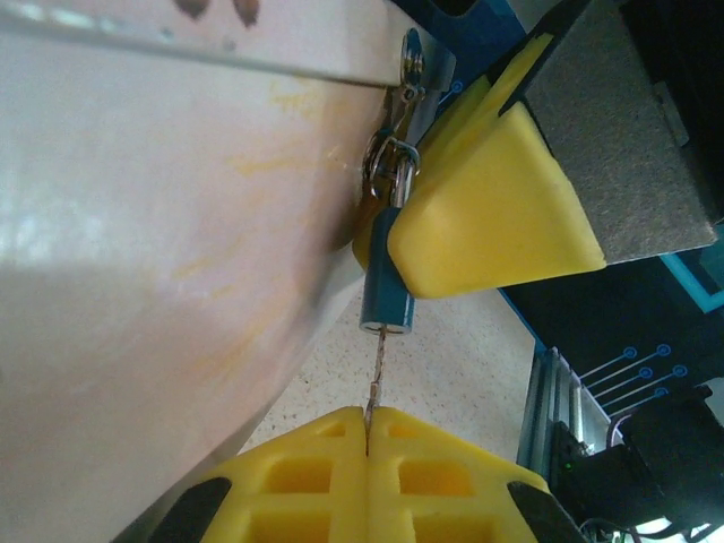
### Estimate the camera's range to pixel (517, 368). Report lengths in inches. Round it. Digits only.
21

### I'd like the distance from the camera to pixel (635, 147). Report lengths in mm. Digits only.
78

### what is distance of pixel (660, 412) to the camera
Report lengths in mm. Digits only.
371

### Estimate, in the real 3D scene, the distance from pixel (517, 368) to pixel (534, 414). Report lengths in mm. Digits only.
60

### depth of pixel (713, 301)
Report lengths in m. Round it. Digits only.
0.60

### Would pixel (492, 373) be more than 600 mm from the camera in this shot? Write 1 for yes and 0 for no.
0

